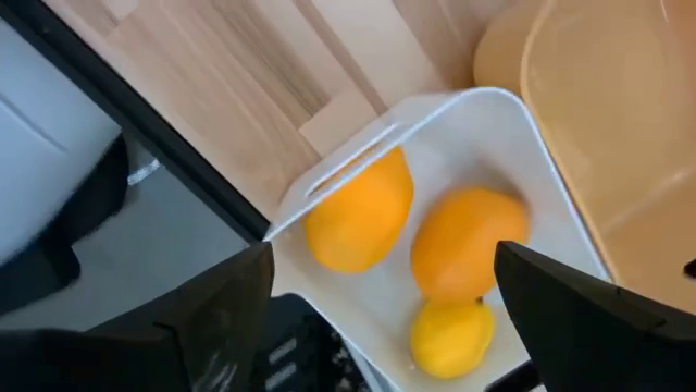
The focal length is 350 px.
Q1. Checking: how far is the white basket near 495,120 from the spot at 152,184?
A1. The spot at 152,184 lies at a distance from the white basket near 495,120 of about 40.9 inches.

Q2. Checking: how far is the spot at 153,106 from the spot at 500,163?
A2. The spot at 500,163 lies at a distance from the spot at 153,106 of about 7.9 inches.

Q3. Checking: how far is the spot at 215,360 from the spot at 644,198?
A3. The spot at 644,198 lies at a distance from the spot at 215,360 of about 11.9 inches.

